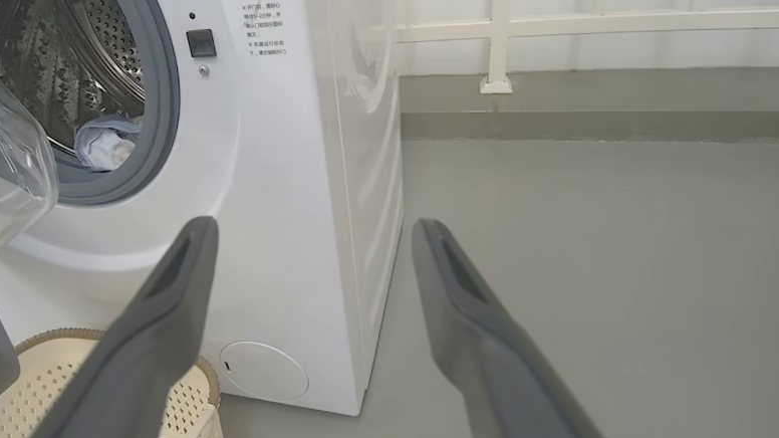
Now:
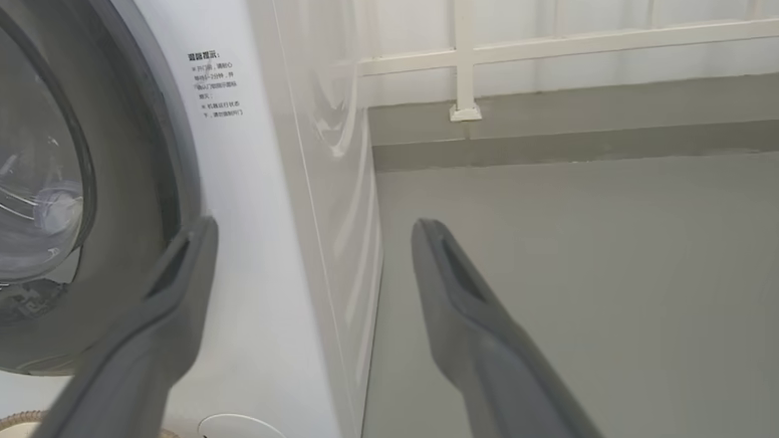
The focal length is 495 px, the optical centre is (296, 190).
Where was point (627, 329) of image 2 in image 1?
[636, 301]
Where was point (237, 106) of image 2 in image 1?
[281, 46]
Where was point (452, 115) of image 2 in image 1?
[482, 87]
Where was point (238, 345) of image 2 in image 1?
[264, 276]
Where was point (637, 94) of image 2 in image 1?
[673, 78]
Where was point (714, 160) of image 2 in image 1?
[744, 148]
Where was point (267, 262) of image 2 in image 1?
[297, 198]
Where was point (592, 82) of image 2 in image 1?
[628, 63]
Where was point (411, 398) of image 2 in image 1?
[419, 348]
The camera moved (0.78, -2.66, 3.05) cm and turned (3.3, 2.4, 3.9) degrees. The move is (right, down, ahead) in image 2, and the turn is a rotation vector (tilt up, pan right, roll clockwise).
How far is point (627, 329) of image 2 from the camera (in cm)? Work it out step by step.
Match in image 1: (636, 301)
Lens distortion: small
Without the rotation = (636, 301) rotated by (-3.3, -2.4, -3.9) degrees = (618, 305)
Parallax in y = 305 - 329 = -24 px
Pixels from centre = 305 - 190 = 115 px
Depth = (focal length * move down - pixels from centre * move ahead) / parallax = (495 * (-2.66) - 115 * 3.05) / (-24) = (-1316.7 - 350.75) / (-24) = -1667.45 / (-24) = 69.5 cm
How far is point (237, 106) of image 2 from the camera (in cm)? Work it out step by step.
Match in image 1: (281, 46)
Lens distortion: small
Without the rotation = (281, 46) rotated by (-3.3, -2.4, -3.9) degrees = (252, 78)
Parallax in y = 78 - 106 = -28 px
Pixels from centre = 78 - 190 = -112 px
Depth = (focal length * move down - pixels from centre * move ahead) / parallax = (495 * (-2.66) - (-112) * 3.05) / (-28) = (-1316.7 - (-341.6)) / (-28) = -975.1 / (-28) = 34.8 cm
